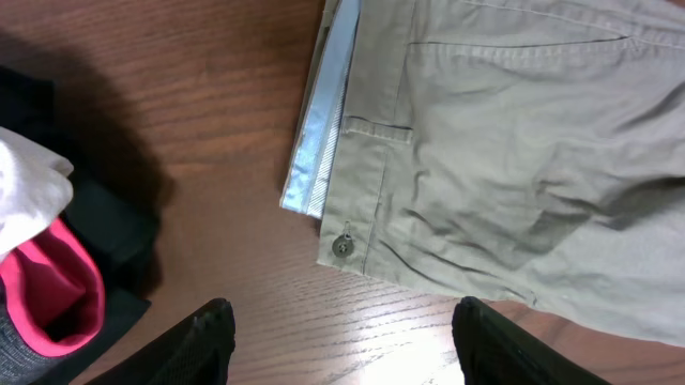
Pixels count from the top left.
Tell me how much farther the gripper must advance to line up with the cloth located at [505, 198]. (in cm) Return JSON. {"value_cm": 17}
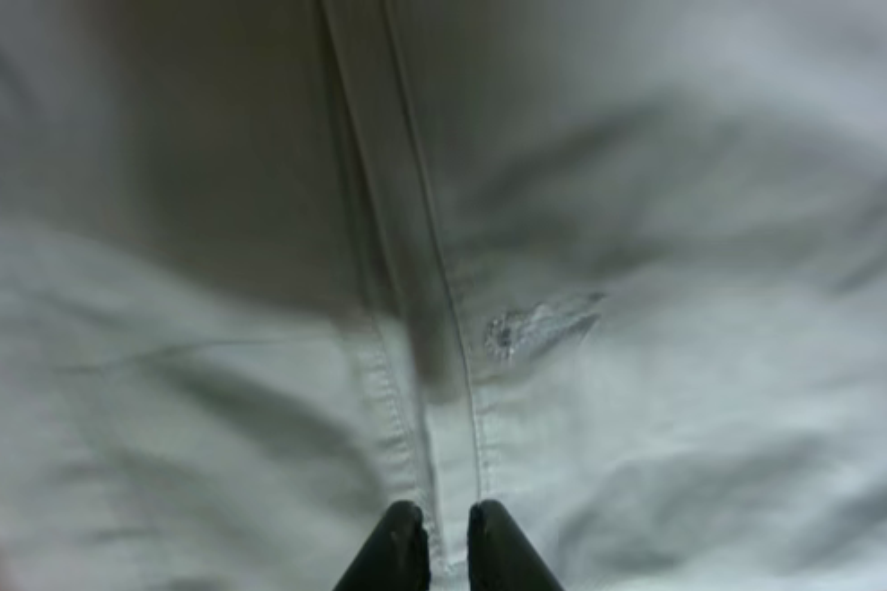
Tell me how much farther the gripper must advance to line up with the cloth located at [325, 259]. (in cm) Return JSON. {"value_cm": 5}
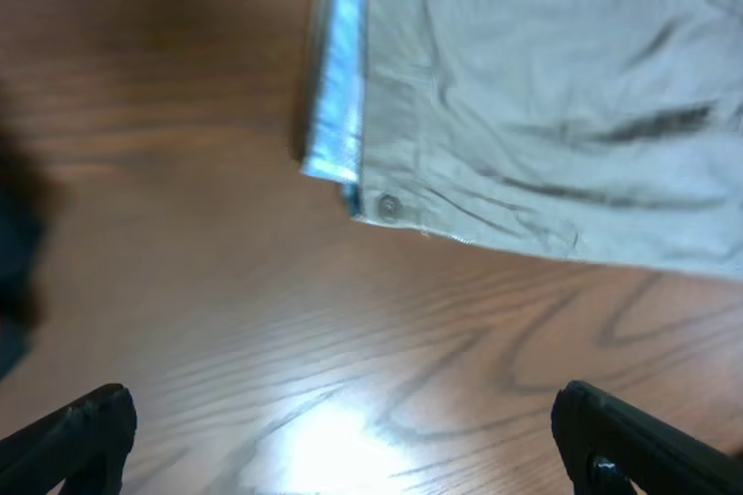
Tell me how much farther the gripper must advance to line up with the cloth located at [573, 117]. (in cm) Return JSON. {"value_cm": 28}
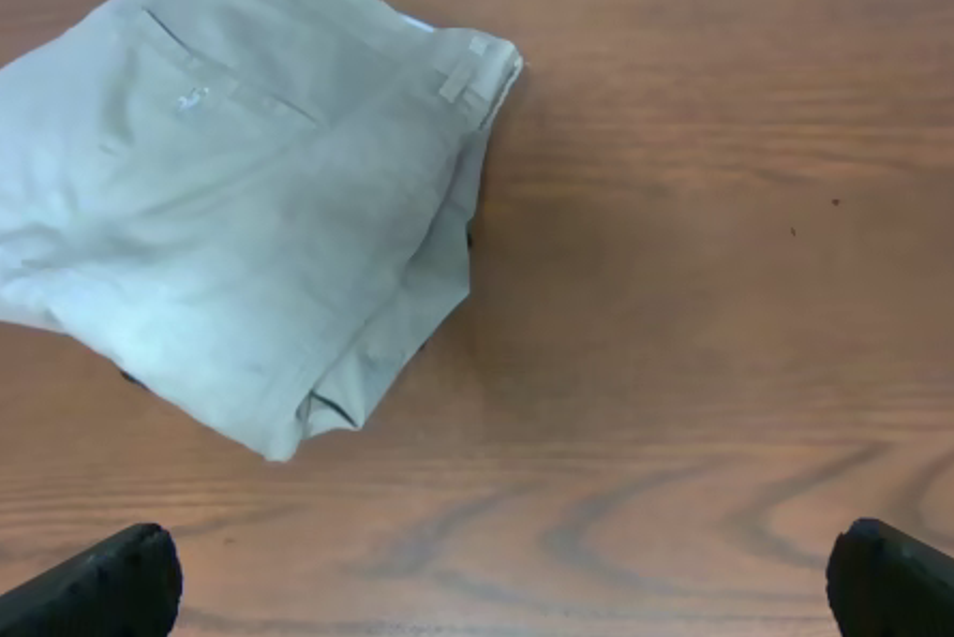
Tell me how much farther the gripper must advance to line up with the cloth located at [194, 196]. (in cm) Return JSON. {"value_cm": 26}
